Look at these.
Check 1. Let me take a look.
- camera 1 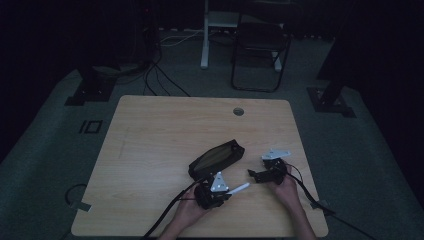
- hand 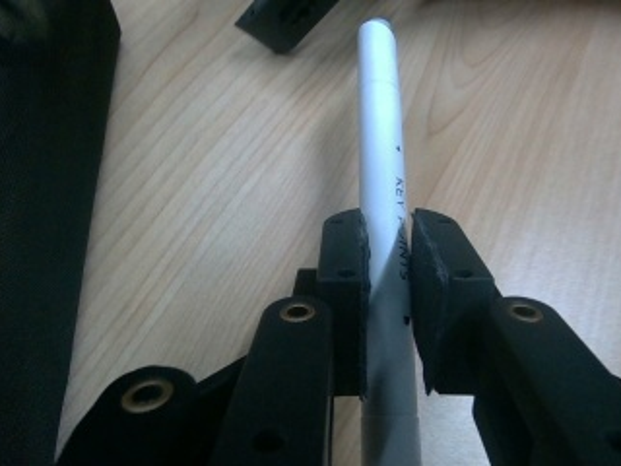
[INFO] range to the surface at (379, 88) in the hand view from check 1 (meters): 0.136
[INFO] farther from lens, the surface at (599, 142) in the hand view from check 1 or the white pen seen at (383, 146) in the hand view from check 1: surface at (599, 142) in the hand view from check 1
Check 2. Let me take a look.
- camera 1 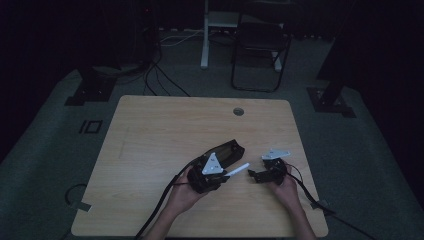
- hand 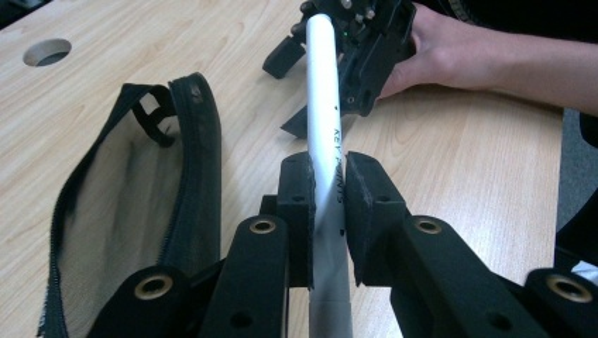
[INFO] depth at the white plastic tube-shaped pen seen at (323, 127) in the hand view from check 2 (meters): 0.117
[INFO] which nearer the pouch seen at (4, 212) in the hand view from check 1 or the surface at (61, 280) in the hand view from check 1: pouch seen at (4, 212) in the hand view from check 1
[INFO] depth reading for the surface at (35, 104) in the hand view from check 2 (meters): 0.294
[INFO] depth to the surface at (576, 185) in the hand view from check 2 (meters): 0.971
